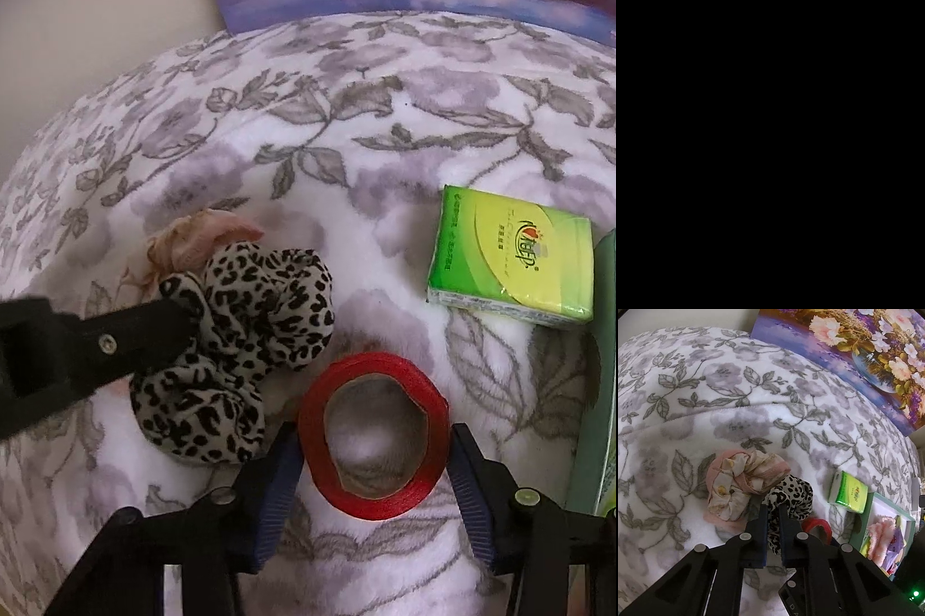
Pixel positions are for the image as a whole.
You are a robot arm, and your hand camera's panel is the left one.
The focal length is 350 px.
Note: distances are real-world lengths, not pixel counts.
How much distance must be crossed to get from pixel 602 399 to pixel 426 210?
0.358 ft

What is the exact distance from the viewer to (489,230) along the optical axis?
0.363ft

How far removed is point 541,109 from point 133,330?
233 mm

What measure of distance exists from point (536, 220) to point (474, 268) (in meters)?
0.035

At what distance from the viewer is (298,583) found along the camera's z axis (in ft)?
0.357

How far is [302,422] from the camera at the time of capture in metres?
0.114

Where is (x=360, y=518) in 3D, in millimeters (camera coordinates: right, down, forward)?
(16, 73, 103)

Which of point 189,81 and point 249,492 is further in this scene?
point 189,81

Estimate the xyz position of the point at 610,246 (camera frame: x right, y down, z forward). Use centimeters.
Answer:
(10.9, -2.6, 9.0)

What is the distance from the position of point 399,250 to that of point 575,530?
12.4cm

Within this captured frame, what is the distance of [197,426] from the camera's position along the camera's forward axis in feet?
0.343

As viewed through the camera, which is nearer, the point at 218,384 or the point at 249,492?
the point at 249,492

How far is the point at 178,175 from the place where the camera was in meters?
0.193

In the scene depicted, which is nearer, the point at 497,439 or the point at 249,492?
the point at 249,492

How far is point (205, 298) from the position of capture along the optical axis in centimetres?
11.7

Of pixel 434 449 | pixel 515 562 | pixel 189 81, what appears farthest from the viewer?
pixel 189 81

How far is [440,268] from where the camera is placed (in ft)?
0.372

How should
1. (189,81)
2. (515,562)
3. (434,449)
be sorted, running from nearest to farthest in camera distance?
(515,562) < (434,449) < (189,81)

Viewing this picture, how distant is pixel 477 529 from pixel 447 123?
0.192 meters

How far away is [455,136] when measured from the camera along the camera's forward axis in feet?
0.520

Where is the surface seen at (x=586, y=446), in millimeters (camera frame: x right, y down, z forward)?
(97, 48, 85)

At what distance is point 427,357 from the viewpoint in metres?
0.126

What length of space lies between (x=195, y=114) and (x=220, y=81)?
4.7 cm
